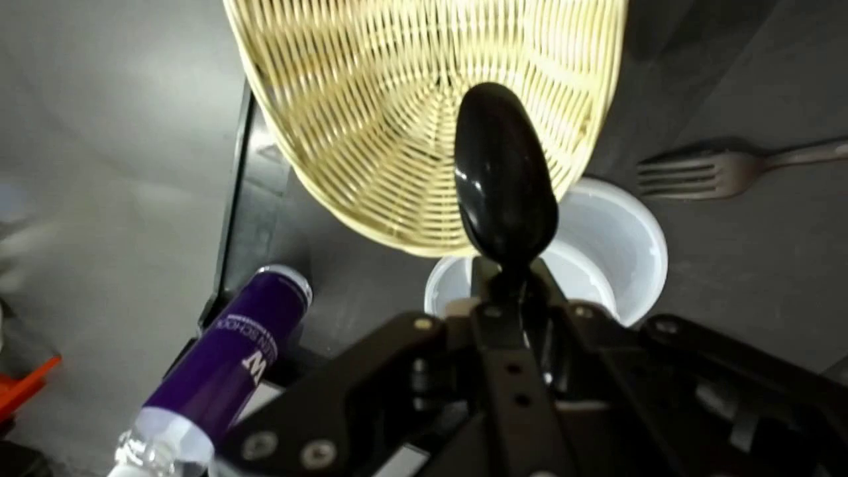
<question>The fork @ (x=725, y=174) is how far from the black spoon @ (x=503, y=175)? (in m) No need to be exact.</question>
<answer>approx. 0.17 metres</answer>
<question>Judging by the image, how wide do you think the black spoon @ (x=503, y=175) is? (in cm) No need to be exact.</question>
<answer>approx. 3 centimetres</answer>
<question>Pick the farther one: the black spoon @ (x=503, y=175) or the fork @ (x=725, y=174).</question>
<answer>the fork</answer>
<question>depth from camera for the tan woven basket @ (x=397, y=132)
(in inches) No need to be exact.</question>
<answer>approx. 11 inches</answer>
